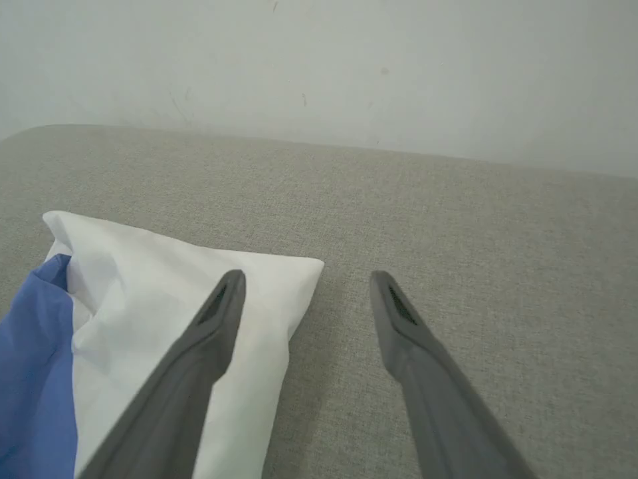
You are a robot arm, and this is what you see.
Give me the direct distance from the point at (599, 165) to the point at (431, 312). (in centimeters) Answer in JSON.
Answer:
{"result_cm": 42.3}
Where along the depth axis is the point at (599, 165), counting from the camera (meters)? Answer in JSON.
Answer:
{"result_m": 0.456}
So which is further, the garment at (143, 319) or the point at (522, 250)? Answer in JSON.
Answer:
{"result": "point at (522, 250)"}
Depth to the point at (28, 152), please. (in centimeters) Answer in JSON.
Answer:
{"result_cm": 41.8}
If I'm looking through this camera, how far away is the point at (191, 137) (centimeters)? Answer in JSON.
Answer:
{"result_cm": 42.4}
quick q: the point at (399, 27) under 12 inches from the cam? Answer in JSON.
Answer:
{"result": false}
